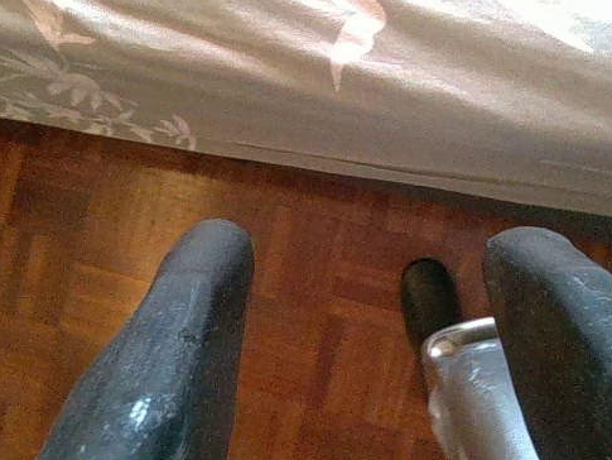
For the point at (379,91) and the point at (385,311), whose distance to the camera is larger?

point at (385,311)

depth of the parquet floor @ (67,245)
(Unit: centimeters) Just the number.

76.5

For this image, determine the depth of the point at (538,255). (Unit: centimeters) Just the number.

8.5

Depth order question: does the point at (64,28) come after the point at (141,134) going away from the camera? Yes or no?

No.

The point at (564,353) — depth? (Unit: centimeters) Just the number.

7.1

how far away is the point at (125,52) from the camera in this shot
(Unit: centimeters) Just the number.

32.2

